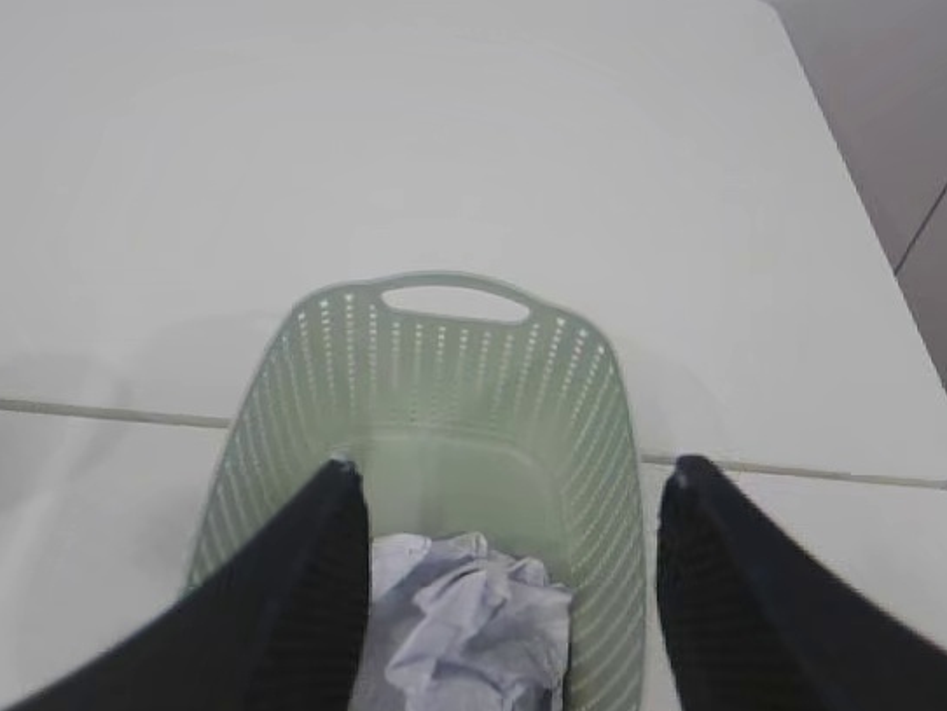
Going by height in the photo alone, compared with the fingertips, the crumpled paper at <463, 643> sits lower.
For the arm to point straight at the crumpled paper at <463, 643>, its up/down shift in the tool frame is 0.155 meters down.
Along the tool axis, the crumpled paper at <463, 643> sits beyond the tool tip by 0.120 meters.
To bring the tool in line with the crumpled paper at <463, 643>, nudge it left.
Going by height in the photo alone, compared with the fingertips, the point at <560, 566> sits lower.
